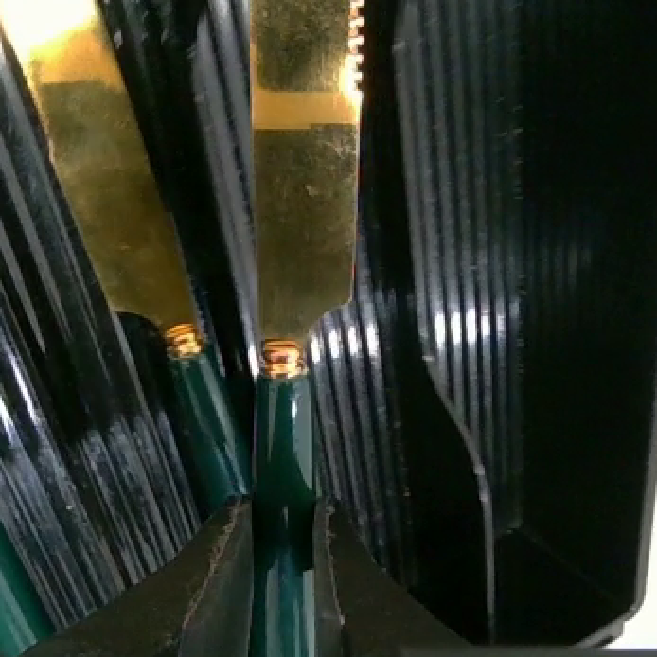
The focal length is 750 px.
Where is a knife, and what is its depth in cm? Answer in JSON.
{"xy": [50, 8], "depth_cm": 12.0}
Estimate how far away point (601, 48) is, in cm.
15.3
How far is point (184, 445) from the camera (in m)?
0.168
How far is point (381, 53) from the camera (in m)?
0.147
